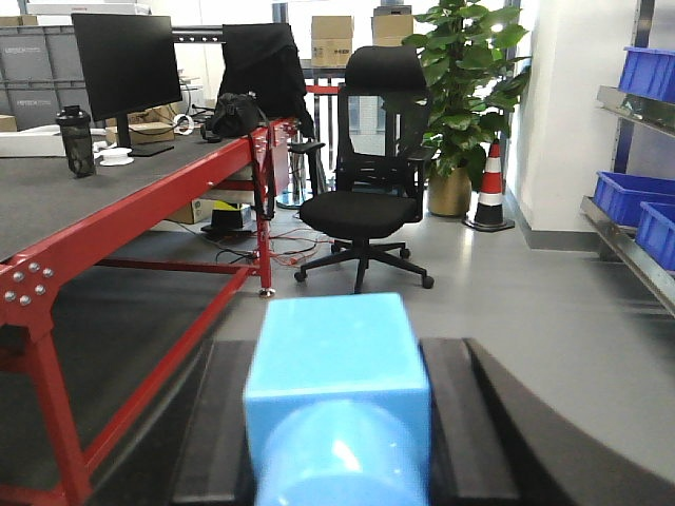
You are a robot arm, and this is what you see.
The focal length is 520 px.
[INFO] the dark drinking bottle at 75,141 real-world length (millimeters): 207
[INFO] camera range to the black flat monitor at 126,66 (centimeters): 171.0
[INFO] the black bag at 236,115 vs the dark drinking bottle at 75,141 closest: dark drinking bottle
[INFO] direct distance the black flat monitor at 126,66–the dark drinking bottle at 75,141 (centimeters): 33.7
